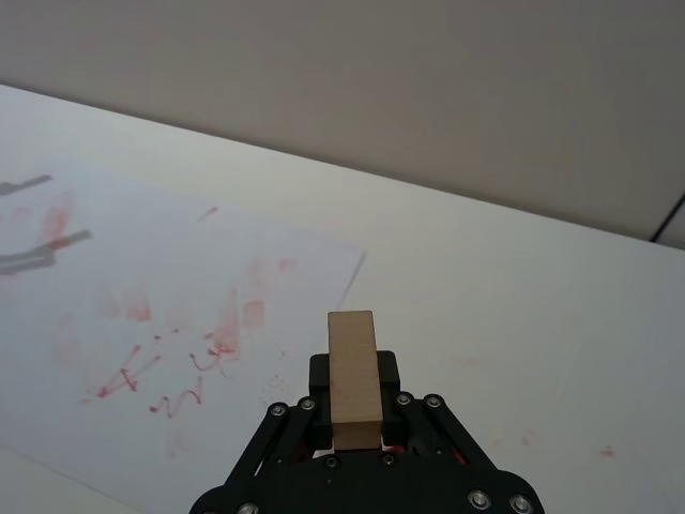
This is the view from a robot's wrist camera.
Hey, which is nearer the camera, the surface at <431, 176> or the surface at <204, 290>? surface at <204, 290>
How much distance separates the camera from the surface at <411, 121>? Give it in millimeters. Just the number. 367
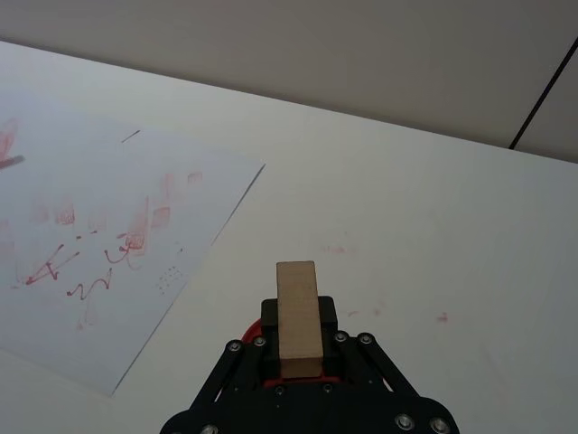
Hey, which is nearer the camera, the surface at <209, 410> or the surface at <188, 227>? surface at <209, 410>
How much distance separates the camera from the surface at <382, 89>? Give it in millimeters. Just the number. 358
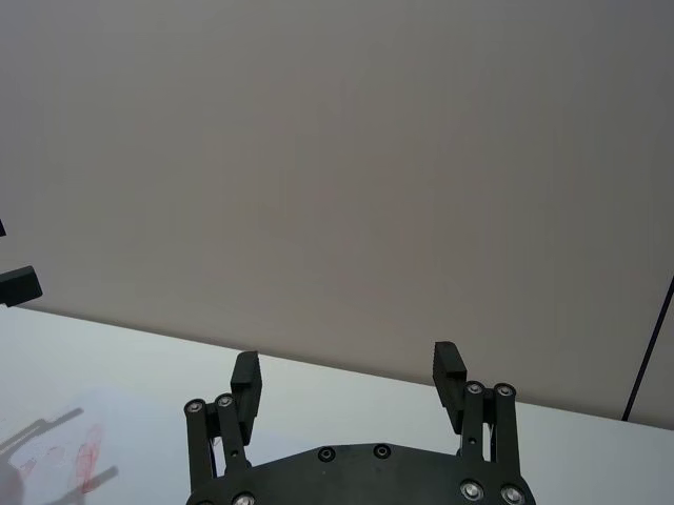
Hey, which is nearer the camera, the surface at <552, 314> or the surface at <510, 127>? surface at <510, 127>
How much distance separates the camera from the surface at <48, 291>? Give it in millimeters. Just the number. 547
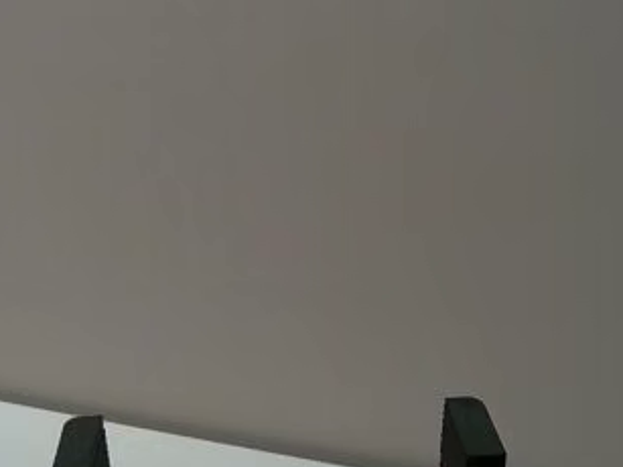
How much distance separates the camera from the surface at <252, 443>? Give it in millimeters. Just the number. 467
